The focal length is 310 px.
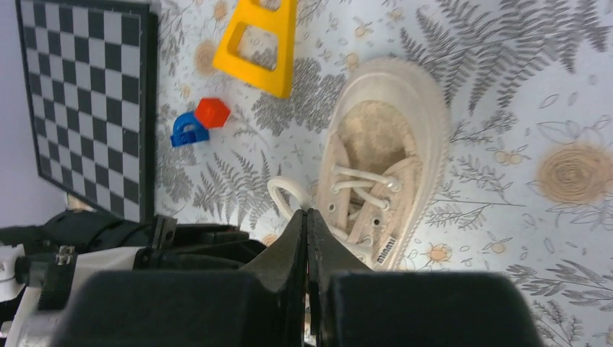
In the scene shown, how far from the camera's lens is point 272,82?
31.1cm

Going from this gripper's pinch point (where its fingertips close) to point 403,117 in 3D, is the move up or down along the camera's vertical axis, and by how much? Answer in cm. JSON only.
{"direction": "up", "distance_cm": 6.1}

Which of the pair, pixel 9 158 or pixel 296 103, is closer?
pixel 296 103

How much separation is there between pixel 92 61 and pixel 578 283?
1.959 ft

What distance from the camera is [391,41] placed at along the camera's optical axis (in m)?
0.27

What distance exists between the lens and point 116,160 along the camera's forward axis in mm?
453

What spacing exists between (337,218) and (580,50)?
205mm

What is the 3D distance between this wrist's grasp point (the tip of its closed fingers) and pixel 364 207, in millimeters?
101

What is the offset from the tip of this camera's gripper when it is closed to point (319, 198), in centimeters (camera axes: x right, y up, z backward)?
(1.0, 0.0, -11.5)

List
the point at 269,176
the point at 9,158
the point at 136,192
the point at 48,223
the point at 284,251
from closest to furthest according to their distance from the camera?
1. the point at 284,251
2. the point at 48,223
3. the point at 269,176
4. the point at 136,192
5. the point at 9,158

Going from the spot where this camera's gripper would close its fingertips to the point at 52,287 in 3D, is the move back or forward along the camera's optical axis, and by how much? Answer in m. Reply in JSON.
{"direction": "back", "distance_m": 0.042}

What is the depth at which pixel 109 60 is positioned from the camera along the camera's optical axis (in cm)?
41.4

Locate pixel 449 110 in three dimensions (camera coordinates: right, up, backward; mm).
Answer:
(115, 55, -257)

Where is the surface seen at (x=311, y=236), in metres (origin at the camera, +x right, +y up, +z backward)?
(0.001, -0.020, -0.107)

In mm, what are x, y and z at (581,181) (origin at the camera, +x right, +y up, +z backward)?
(199, -3, -226)

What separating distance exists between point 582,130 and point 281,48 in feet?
0.83

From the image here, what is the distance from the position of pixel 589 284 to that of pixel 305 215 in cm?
24.9

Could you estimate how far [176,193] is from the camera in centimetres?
43.7

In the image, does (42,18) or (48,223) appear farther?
(42,18)

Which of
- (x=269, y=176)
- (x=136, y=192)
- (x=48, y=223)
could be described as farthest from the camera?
(x=136, y=192)

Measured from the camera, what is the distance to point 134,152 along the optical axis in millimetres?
429

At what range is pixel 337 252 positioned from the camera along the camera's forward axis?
0.299ft

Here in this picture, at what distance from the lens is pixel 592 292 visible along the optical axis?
0.24m

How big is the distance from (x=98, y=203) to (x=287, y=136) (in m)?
0.37

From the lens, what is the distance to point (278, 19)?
11.55 inches

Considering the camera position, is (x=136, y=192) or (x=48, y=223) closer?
(x=48, y=223)

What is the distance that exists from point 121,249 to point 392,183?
0.588ft
